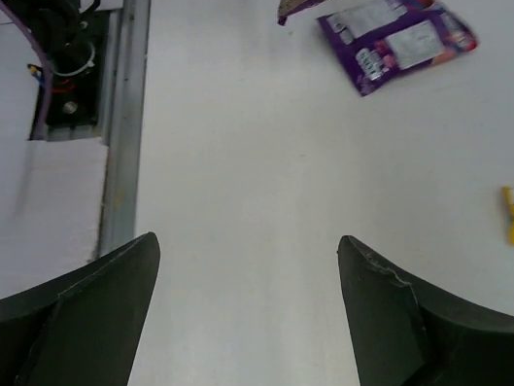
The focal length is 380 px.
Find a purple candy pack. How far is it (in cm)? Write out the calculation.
Location: (393, 36)
Edge pixels: (338, 58), (448, 11)
Size in pixels = √((448 − 338)² + (58 − 11)²) = 120 px
True size ≈ 15.7 cm
Distance from the camera = focal length × true size ÷ size in pixels = 380 × 15.7 ÷ 120 = 49.7 cm
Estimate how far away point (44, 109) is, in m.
0.499
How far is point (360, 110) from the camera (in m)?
0.484
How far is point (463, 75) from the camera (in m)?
0.494
